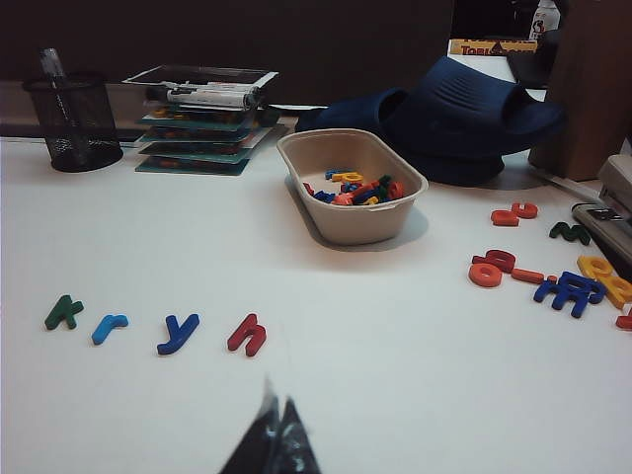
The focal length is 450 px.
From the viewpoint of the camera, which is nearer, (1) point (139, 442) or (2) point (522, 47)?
(1) point (139, 442)

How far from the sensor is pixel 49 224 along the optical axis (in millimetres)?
437

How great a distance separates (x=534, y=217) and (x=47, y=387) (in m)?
0.425

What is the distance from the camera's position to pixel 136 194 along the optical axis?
492 millimetres

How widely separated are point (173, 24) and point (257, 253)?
1.453 feet

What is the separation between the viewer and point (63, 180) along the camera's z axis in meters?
0.524

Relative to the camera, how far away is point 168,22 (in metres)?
0.652

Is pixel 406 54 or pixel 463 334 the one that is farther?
pixel 406 54

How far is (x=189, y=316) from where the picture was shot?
319 millimetres

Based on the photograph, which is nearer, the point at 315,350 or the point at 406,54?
the point at 315,350

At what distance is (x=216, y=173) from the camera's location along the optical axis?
53.8 centimetres

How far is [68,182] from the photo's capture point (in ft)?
1.701

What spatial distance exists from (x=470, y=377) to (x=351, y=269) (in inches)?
5.15

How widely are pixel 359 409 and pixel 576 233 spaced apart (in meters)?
0.276

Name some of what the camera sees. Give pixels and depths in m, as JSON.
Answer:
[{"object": "beige tray", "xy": [353, 222], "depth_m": 0.374}]

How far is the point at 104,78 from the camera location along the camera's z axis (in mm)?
539

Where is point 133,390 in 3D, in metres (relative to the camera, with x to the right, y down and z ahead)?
(-0.112, 0.093, 0.270)

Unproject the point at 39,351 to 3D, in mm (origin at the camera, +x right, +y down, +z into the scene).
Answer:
(-186, 76, 297)
